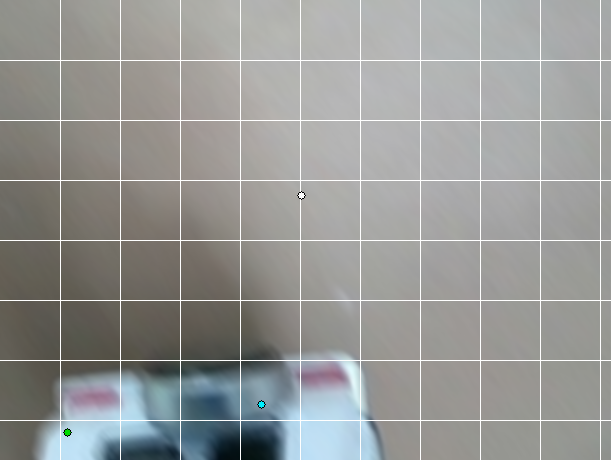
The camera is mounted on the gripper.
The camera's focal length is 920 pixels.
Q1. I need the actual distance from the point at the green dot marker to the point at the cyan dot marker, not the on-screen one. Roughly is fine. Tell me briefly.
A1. approx 3 cm

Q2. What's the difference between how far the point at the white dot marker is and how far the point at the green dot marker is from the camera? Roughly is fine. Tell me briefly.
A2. By about 11 cm.

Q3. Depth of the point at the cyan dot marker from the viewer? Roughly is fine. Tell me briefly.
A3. Roughly 13 cm.

